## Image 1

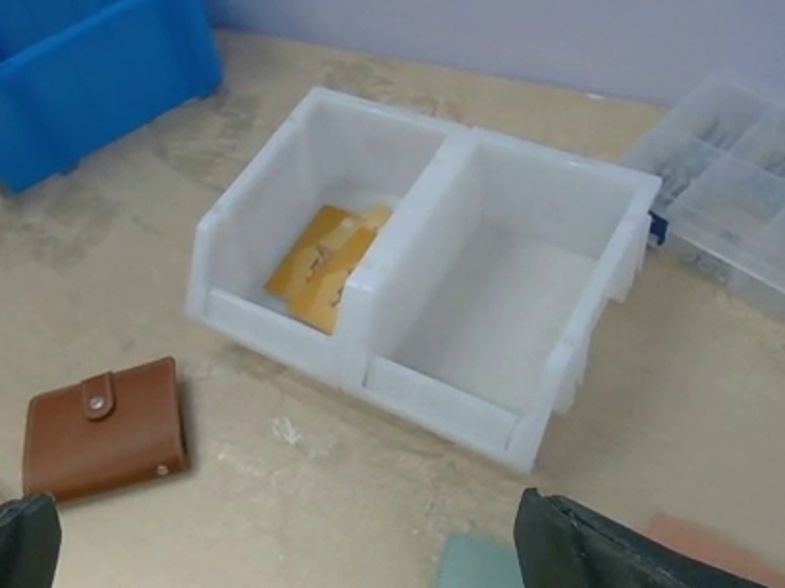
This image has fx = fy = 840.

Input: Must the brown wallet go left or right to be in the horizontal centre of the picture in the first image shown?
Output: right
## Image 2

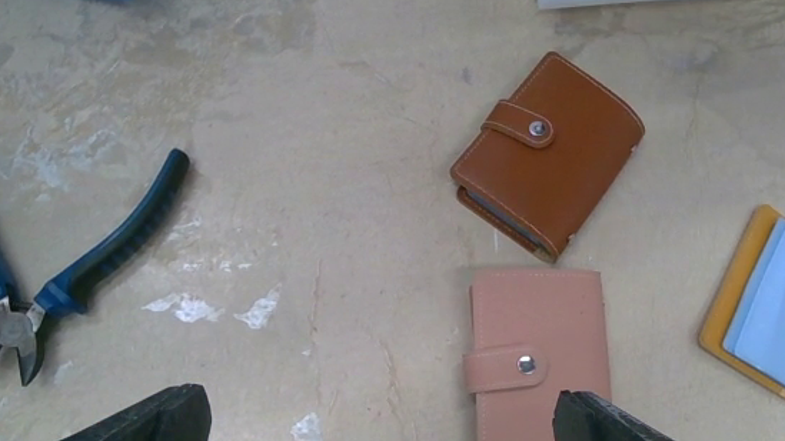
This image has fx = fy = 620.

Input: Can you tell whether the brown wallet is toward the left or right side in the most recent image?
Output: right
